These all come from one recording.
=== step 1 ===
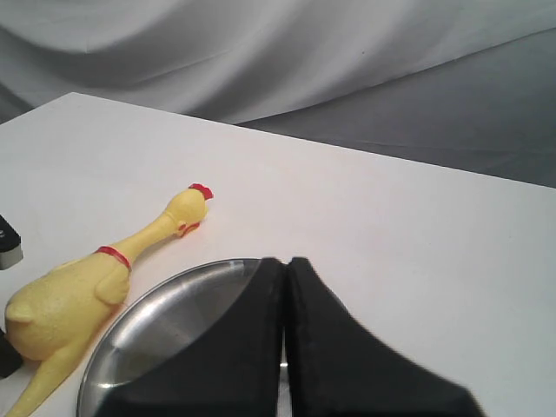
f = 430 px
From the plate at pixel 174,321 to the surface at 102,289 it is 8.3cm.
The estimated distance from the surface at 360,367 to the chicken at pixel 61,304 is 41.7cm.
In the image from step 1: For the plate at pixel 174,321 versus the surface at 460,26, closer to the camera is the plate at pixel 174,321.
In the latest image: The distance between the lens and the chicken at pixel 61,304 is 41.0cm.
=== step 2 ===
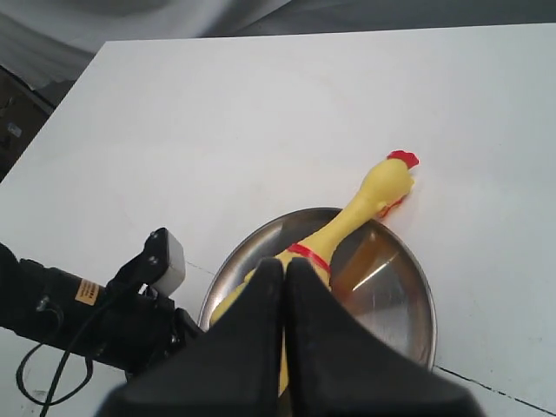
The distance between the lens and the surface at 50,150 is 90.8cm.
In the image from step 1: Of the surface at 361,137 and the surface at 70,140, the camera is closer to the surface at 70,140.
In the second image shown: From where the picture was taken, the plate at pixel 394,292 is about 42.9cm away.
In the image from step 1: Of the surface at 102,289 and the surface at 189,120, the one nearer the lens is the surface at 102,289.
